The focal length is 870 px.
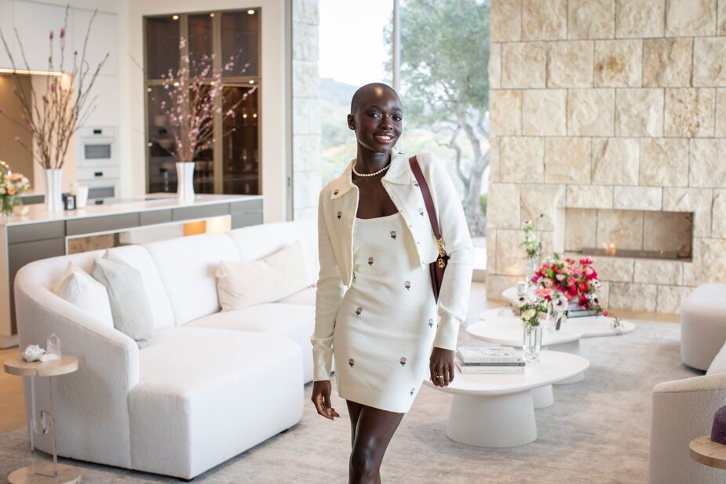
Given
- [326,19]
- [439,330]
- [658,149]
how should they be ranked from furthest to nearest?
[326,19], [658,149], [439,330]

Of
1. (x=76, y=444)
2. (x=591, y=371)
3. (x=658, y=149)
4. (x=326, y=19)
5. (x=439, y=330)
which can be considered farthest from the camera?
(x=326, y=19)

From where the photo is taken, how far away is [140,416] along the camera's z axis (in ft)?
11.7

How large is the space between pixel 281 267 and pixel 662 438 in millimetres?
2891

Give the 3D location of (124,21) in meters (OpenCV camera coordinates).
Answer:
(-2.49, -2.30, 9.04)

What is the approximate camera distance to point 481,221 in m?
8.51

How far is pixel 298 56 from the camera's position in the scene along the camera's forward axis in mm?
8555

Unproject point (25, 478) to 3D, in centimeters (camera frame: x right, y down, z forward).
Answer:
(-136, 95, 347)

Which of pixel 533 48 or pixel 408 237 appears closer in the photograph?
pixel 408 237

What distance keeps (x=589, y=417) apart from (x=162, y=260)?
7.94 ft

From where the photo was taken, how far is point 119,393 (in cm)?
359

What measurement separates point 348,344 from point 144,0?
750 cm

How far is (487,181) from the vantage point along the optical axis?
333 inches

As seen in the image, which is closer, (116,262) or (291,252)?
(116,262)

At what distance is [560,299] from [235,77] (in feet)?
16.2

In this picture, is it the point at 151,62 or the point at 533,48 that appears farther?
the point at 151,62

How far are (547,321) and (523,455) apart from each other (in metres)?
1.36

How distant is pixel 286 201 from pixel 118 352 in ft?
16.7

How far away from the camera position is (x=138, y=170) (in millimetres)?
9211

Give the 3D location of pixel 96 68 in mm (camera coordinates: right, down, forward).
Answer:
(-2696, -1753, 8742)

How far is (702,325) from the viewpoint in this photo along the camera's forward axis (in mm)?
5254

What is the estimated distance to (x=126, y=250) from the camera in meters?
4.56

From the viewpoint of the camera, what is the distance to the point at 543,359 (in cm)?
434
